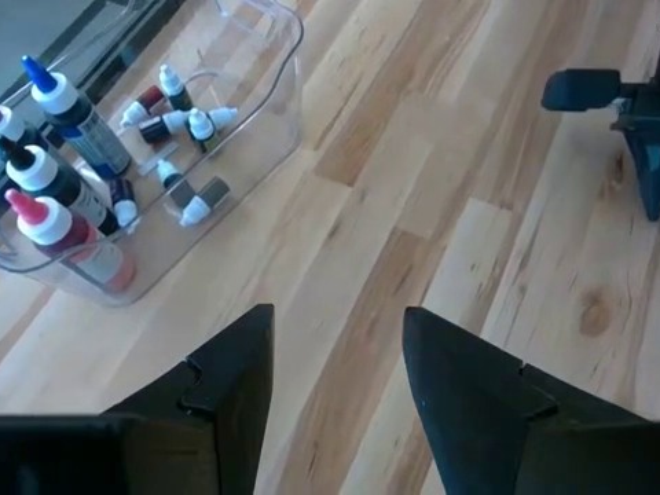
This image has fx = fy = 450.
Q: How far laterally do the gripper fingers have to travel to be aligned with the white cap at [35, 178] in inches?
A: left 7.4
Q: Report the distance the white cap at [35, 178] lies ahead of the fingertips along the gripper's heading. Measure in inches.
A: 7.6
